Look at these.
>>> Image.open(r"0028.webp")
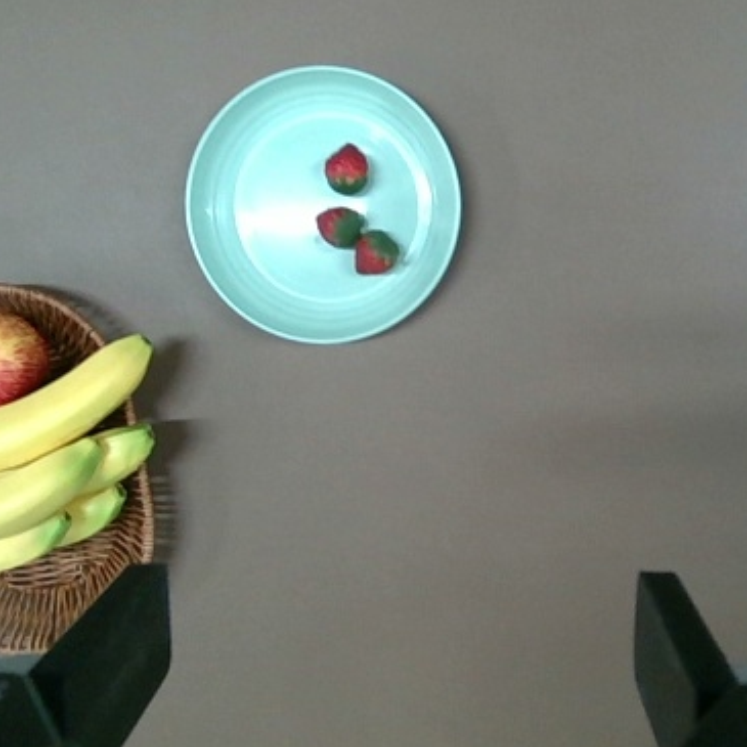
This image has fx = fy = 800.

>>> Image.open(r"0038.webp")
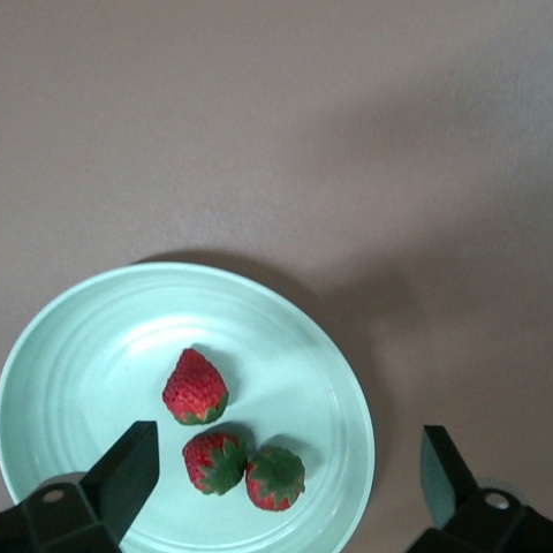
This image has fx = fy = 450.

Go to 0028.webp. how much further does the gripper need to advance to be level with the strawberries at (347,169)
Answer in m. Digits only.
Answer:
0.409
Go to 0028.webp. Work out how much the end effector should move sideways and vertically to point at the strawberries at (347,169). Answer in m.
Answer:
left: 0.066, up: 0.131
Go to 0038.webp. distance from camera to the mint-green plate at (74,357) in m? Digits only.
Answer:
0.240
